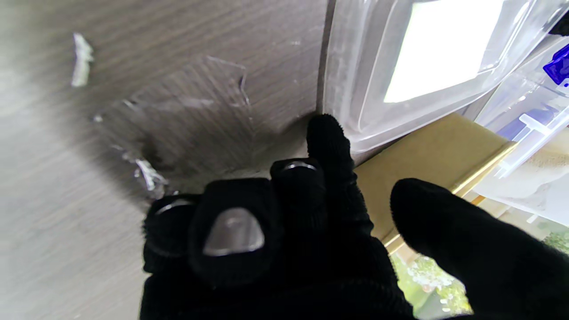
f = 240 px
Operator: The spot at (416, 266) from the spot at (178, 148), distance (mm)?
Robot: 508mm
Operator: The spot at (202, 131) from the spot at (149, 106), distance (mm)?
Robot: 20mm
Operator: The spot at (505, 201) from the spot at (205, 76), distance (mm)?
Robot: 645mm
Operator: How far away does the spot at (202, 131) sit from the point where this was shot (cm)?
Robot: 8.9cm
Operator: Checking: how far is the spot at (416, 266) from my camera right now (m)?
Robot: 0.457m
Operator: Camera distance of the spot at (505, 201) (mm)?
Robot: 498mm
